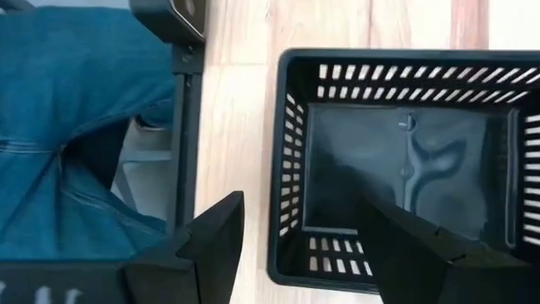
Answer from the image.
I'd like to know the distance between pixel (x=240, y=178) and pixel (x=341, y=194). (Unit: cm) Tell me briefly.
Straight-line distance, pixel (x=240, y=178) to pixel (x=341, y=194): 6.9 centimetres.

I'd like to know the distance between pixel (x=221, y=266) and pixel (x=288, y=267). (Unit: cm) Tell me briefly.
Straight-line distance, pixel (x=221, y=266) to pixel (x=288, y=267): 8.4 centimetres.

I'd like to know the distance between pixel (x=277, y=39) and pixel (x=38, y=244). (Unit: cm) Tell me briefly.
Straight-line distance, pixel (x=277, y=39) to pixel (x=38, y=244): 33.8 centimetres.

Which one is farther, camera-wise: pixel (x=159, y=29) or pixel (x=288, y=267)? Tell me briefly.
Seen from the camera, of pixel (x=159, y=29) and pixel (x=288, y=267) the further one is pixel (x=159, y=29).

Is pixel (x=341, y=194) in excess of 10 centimetres from the lens? Write 1 for yes and 0 for no.
1

Which of pixel (x=221, y=266) and pixel (x=240, y=178) is the camera farther from? Tell me briefly.
For pixel (x=221, y=266) versus pixel (x=240, y=178), the deeper object is pixel (x=240, y=178).

What depth does the camera see pixel (x=38, y=244) at (cm)? Tell me briefly.
Relative to the camera, pixel (x=38, y=244) sits at a depth of 31.4 centimetres.

